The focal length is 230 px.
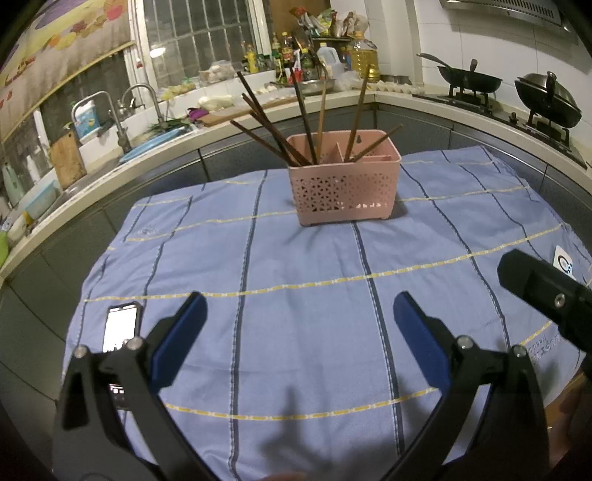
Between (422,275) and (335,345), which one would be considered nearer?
(335,345)

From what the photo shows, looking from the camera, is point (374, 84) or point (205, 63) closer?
point (374, 84)

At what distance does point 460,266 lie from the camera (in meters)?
0.259

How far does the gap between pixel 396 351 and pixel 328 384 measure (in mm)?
79

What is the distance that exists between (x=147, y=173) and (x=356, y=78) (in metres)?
0.968

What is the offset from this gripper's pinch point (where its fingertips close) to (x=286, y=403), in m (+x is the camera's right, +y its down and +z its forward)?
(-0.013, 0.130, 0.048)

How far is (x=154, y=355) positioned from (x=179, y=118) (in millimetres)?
1091

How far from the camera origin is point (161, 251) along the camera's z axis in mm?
345

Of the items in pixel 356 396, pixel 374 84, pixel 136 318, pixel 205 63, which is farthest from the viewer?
pixel 205 63

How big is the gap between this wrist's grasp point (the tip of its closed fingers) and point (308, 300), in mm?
139

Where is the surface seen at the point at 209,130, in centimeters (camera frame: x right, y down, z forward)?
(-27.5, -31.5, 60.5)

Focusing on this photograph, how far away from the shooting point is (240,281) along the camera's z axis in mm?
292

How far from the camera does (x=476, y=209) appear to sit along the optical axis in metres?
0.332

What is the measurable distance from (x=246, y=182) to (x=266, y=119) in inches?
10.01

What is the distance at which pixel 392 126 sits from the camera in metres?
0.833

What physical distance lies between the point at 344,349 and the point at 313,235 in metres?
0.175

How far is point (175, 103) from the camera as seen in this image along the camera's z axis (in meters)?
0.870

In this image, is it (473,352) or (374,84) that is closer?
(473,352)

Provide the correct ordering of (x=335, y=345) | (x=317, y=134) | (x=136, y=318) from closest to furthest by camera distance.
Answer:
(x=335, y=345) < (x=136, y=318) < (x=317, y=134)

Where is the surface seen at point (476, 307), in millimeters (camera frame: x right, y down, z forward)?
(219, 91, 211)

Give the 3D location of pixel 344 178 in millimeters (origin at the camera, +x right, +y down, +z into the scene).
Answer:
(61, -77, 303)

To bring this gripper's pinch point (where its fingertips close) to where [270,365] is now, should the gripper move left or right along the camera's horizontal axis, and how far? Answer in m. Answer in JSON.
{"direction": "left", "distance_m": 0.031}

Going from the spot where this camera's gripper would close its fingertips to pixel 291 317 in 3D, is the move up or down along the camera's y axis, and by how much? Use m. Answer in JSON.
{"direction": "down", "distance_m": 0.060}

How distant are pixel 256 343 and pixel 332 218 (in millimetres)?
213

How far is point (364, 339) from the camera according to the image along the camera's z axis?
21.9cm

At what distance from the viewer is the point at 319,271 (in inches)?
11.48

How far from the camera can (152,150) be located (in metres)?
0.573
